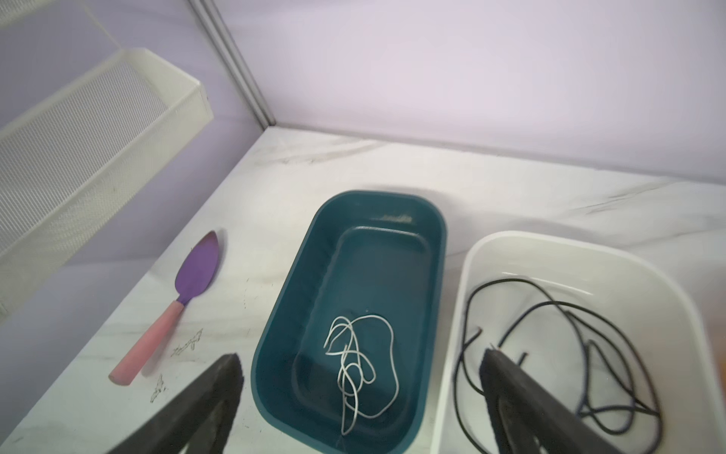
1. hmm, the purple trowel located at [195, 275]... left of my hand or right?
left
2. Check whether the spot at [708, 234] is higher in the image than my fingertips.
yes
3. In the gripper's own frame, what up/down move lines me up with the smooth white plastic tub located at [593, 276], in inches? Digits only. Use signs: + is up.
-2.7
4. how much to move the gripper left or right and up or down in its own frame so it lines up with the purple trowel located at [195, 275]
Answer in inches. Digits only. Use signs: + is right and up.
-9.9, -6.5
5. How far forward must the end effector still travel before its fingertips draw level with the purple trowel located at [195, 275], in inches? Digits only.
10.3
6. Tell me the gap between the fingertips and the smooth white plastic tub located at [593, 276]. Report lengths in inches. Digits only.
10.8
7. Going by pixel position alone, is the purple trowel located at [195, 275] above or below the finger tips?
above
